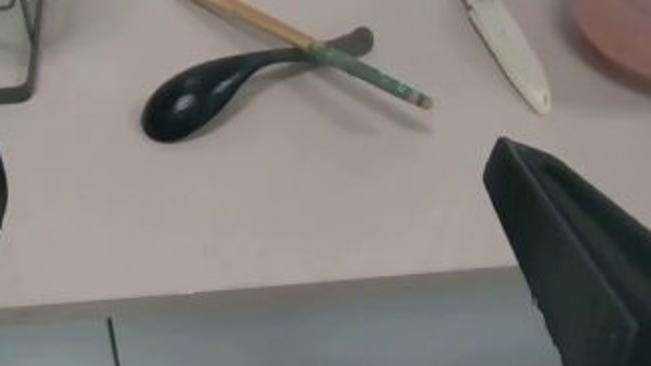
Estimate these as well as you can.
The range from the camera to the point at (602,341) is 100 millimeters.
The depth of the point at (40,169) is 326 millimeters.
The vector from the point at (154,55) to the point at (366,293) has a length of 200 millimeters.
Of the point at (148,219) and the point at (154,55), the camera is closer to the point at (148,219).
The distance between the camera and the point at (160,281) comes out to 296 millimeters.
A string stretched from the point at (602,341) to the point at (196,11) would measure 391 millimeters.
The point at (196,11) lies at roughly 442 millimeters from the camera.
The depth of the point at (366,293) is 328 millimeters.
